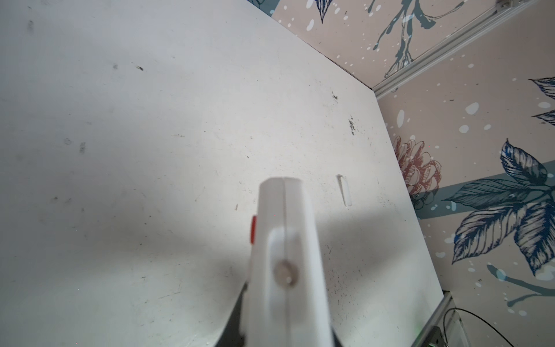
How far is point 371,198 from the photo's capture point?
1.628ft

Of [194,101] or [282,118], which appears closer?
[194,101]

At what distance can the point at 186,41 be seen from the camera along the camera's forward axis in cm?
28.5

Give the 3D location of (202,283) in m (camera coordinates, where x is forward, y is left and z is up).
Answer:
(0.201, 0.076, -0.110)

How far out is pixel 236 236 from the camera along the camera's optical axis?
0.240 metres

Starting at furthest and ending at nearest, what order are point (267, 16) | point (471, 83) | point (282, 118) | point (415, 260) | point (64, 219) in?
point (471, 83) > point (415, 260) > point (267, 16) > point (282, 118) > point (64, 219)

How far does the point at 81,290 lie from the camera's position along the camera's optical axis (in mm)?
149

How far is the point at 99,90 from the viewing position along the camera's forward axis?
0.648 ft

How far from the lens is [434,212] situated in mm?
675

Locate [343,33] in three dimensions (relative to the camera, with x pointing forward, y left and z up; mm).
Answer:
(588, -203, 383)

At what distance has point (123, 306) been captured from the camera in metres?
0.160

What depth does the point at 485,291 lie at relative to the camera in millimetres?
569

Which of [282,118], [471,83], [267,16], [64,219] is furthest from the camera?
[471,83]

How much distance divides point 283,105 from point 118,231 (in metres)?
0.311

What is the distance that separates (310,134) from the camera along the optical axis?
41.3 centimetres

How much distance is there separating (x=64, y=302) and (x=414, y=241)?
2.365ft

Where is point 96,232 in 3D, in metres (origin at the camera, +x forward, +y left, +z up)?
(0.164, 0.151, -0.050)

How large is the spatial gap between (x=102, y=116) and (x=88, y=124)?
14 mm

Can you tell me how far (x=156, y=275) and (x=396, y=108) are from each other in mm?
915

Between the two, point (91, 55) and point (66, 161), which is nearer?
point (66, 161)

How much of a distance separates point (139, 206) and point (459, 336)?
0.863 metres

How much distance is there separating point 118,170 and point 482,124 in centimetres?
88.8

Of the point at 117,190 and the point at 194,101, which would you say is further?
the point at 194,101
